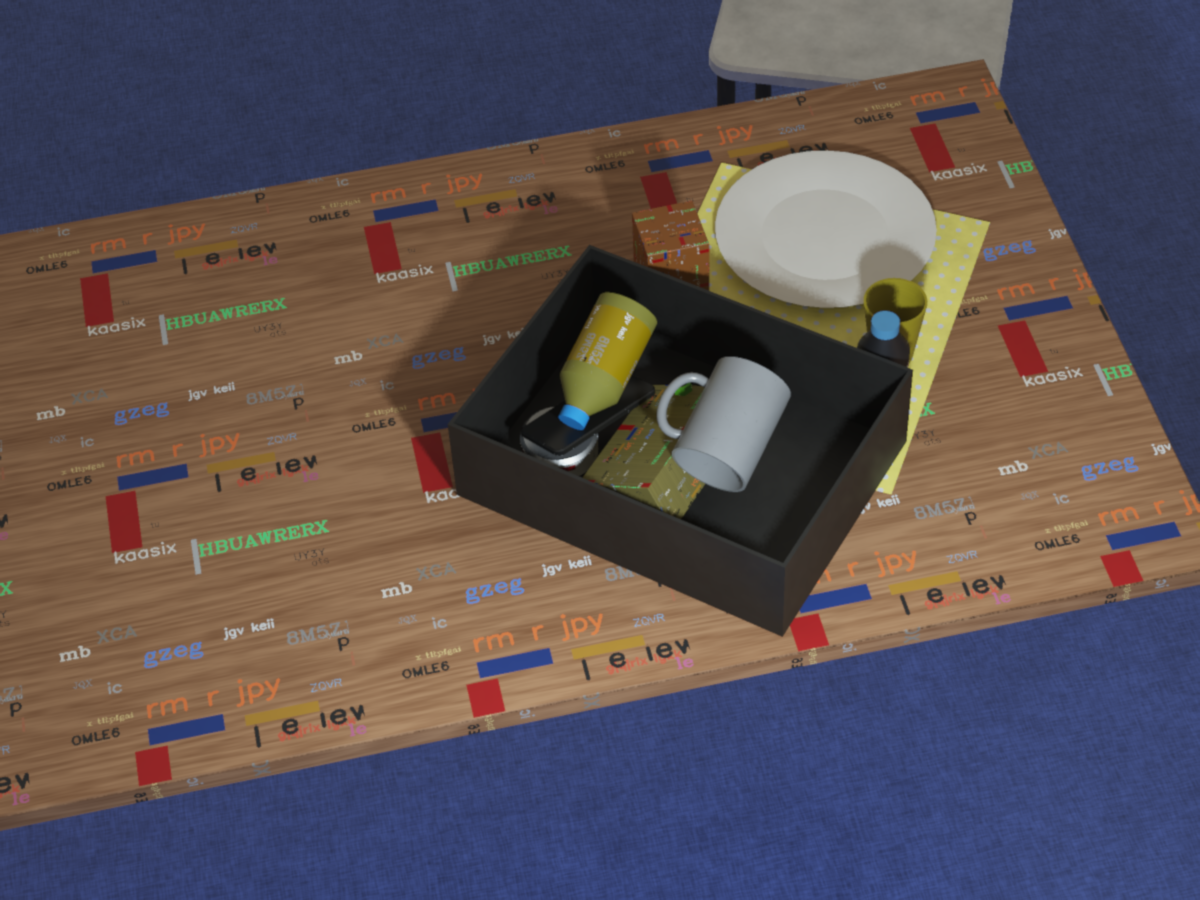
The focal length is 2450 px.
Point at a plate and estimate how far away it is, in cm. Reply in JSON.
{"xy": [824, 227], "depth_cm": 291.5}
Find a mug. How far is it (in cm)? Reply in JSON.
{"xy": [726, 422], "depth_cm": 252.6}
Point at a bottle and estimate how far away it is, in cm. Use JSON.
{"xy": [604, 357], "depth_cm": 261.0}
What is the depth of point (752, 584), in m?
2.502
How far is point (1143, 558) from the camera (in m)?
2.593
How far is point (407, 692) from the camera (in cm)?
251.9
